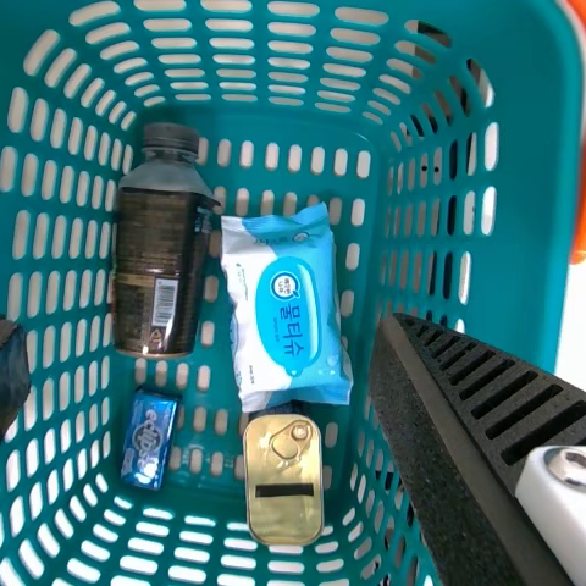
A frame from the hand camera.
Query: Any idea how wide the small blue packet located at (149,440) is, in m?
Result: around 0.035 metres
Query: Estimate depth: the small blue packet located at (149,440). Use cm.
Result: around 38.2 centimetres
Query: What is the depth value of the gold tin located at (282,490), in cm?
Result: around 35.0 centimetres
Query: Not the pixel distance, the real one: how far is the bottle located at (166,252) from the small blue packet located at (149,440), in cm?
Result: around 16.0 centimetres
